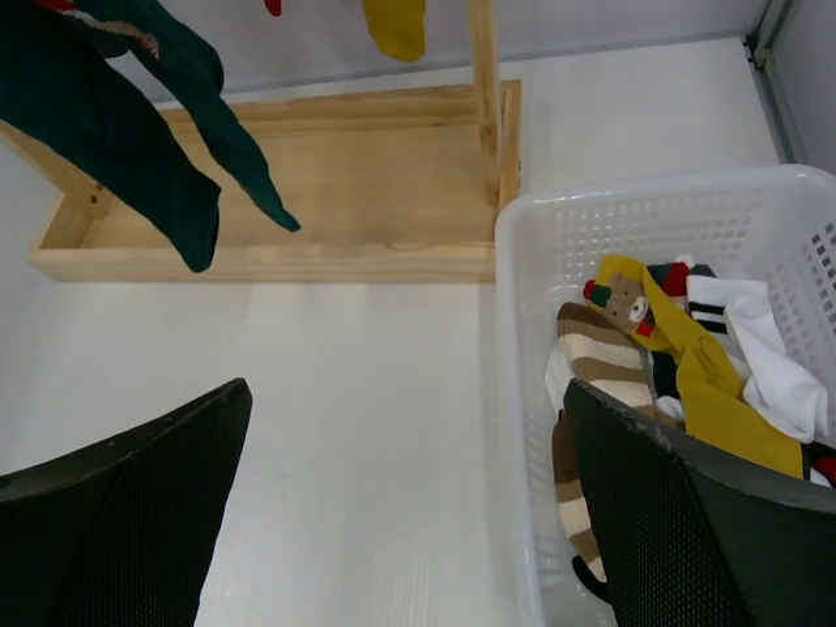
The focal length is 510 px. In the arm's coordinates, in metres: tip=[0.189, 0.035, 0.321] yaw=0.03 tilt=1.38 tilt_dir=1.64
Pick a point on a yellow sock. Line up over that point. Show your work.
Yellow sock: pixel (396, 20)
Going straight down, the gripper lands at: (482, 524)
Error right in the image ~ -0.041 m
Error up in the image ~ 0.415 m
Image right, in the arm's axes = (cos(yaw), sin(yaw)) = (cos(0.03), sin(0.03)) = (1.000, 0.030)
Image up, in the arm's axes = (-sin(yaw), cos(yaw)) = (-0.030, 1.000)
Move = error right * image right + error up * image up = -0.041 * (1.000, 0.030) + 0.415 * (-0.030, 1.000) = (-0.053, 0.414) m
Target = tip + move = (0.189, 0.035) + (-0.053, 0.414) = (0.136, 0.449) m
Length of the move = sqrt((-0.053)**2 + 0.414**2) = 0.417 m
Lined up already (within 0.02 m)? 0.417 >= 0.02, so no
